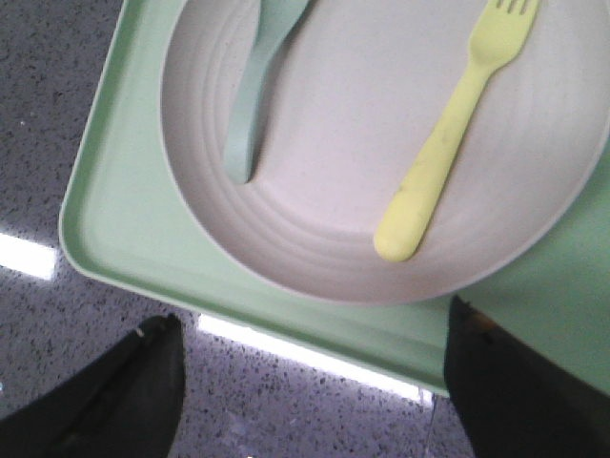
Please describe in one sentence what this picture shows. The picture shows a pale pinkish plate holding a yellow fork and a blue-green utensil, resting on a light green tray on a dark speckled surface, with two dark gripper fingers at the lower edge.
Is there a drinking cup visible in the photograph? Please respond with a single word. No
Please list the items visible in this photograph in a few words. Tray, plate, fork, blue-green utensil, speckled surface, dark gripper fingers.
Specify the displacement of the fingertips to the plate at (381, 162), resolved along the gripper's left-right, up-down and forward-back axes. In mm, please. Use signs: + is right and up and forward. +39, +10, +151
Left or right of the gripper: the fork at (449, 144)? right
